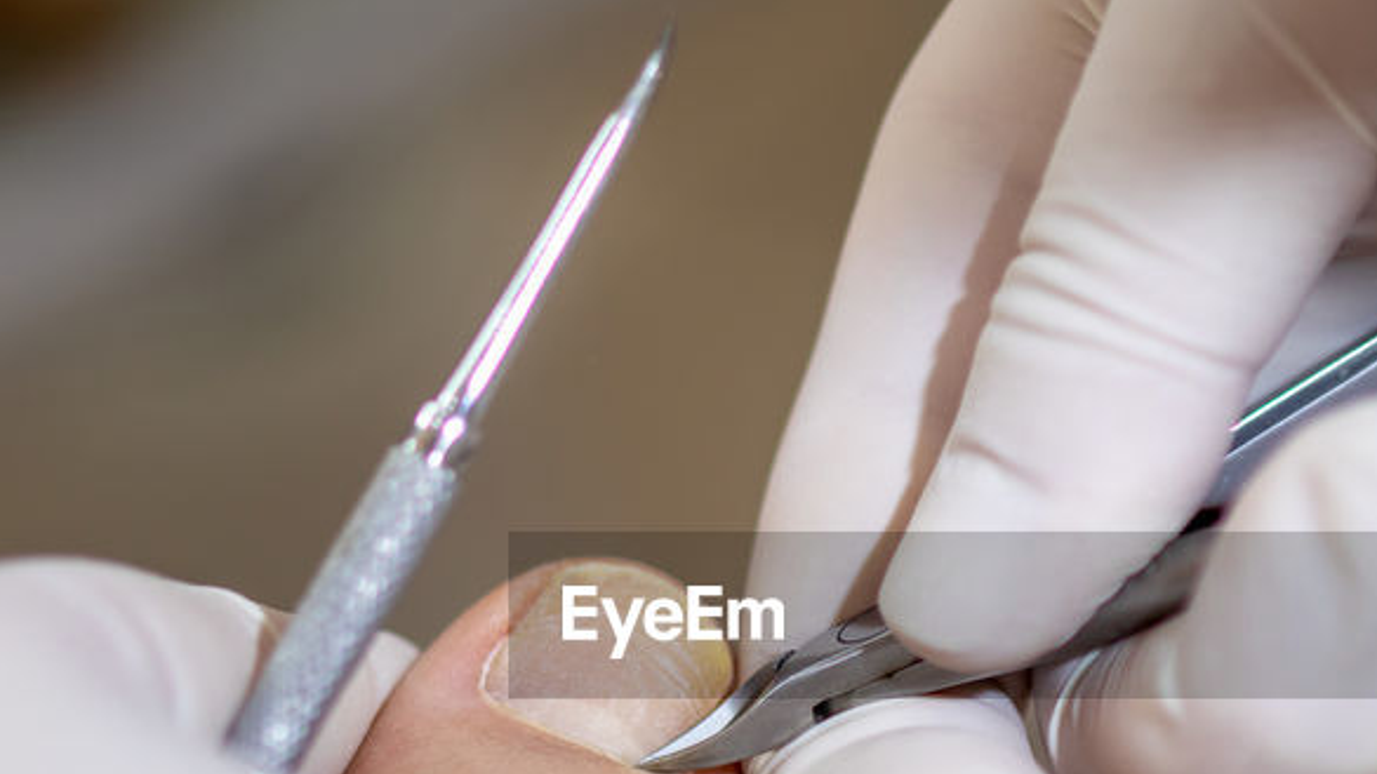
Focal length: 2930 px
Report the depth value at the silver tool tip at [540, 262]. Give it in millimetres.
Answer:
206 millimetres
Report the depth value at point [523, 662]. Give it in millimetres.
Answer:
268 millimetres
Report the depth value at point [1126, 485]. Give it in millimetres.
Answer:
230 millimetres
